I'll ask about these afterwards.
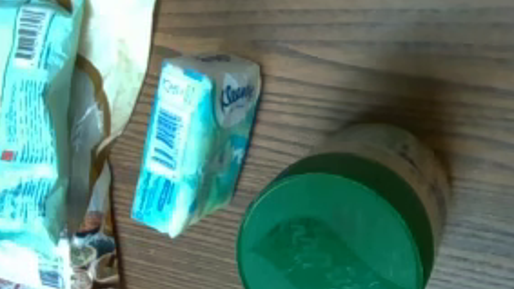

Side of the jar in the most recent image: right.
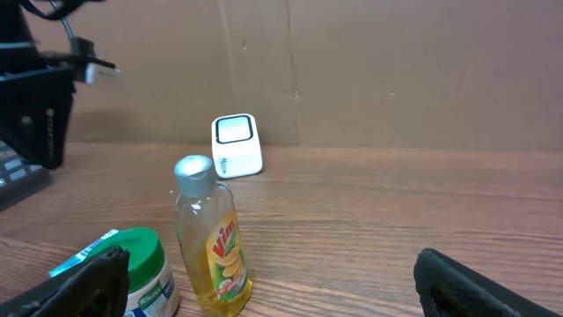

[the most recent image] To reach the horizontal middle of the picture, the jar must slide right.
